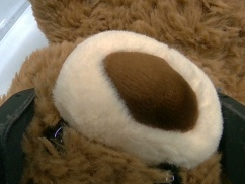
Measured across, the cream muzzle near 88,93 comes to 6.2 centimetres.
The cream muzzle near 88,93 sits 7.7 centimetres from the camera.
